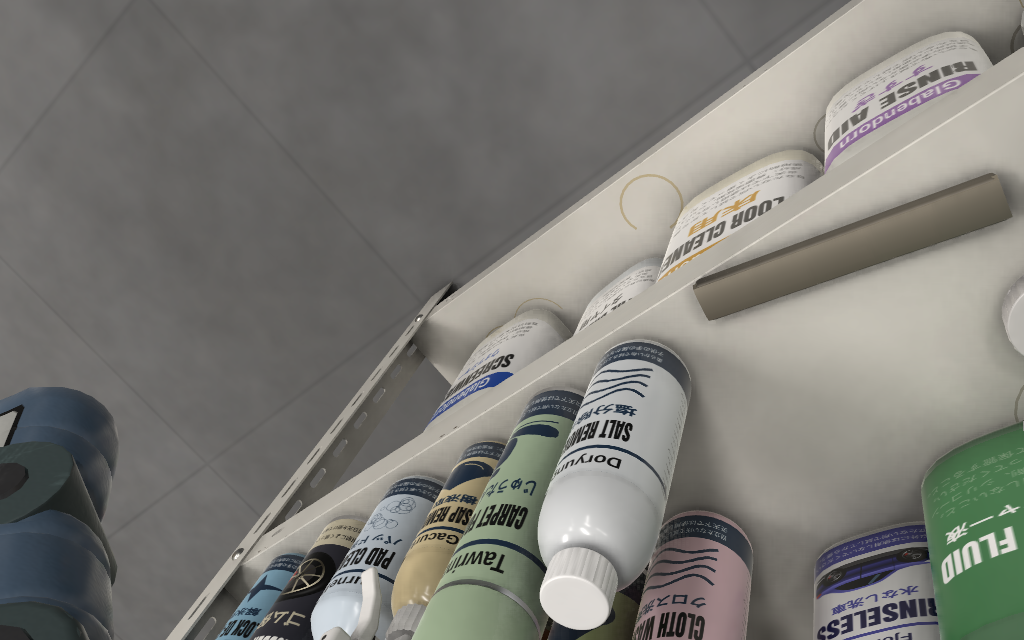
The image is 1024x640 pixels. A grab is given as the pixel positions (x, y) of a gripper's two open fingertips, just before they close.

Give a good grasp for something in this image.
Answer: [[824, 210], [857, 284]]

